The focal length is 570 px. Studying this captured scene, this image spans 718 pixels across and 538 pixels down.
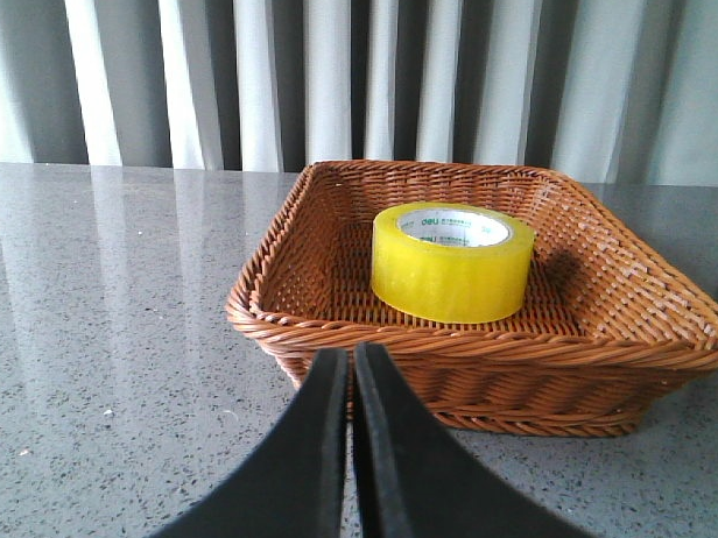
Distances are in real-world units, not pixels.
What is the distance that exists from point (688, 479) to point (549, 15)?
0.603m

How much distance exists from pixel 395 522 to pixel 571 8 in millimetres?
758

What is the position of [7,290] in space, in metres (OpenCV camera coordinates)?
(-0.264, 0.016, 0.435)

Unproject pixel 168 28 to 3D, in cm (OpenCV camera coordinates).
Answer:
(-23.2, -29.3, 68.8)

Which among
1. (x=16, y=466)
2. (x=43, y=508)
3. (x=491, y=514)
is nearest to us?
(x=491, y=514)

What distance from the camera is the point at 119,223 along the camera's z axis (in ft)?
1.885

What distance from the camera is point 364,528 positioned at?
0.314 feet

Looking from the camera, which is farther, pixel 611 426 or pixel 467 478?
pixel 611 426

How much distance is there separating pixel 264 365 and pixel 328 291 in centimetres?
8.4

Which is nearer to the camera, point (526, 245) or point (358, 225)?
point (526, 245)

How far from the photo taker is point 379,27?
69.6 cm

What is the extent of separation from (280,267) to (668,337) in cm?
21.5

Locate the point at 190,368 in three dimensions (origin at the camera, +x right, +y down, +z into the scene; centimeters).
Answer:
(-10.0, 5.9, 34.6)

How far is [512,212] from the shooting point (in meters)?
0.545

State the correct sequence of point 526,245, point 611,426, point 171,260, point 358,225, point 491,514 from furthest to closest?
point 358,225
point 171,260
point 526,245
point 611,426
point 491,514

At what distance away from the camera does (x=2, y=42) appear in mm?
707

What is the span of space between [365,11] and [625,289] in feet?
1.696

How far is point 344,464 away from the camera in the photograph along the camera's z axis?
0.308 ft

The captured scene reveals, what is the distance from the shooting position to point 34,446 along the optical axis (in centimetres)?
28.5

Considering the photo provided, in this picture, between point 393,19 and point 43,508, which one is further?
point 393,19

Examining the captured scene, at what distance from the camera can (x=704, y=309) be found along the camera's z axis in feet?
0.943

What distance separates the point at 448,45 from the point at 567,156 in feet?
0.717

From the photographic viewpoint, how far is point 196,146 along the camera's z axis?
2.461 ft
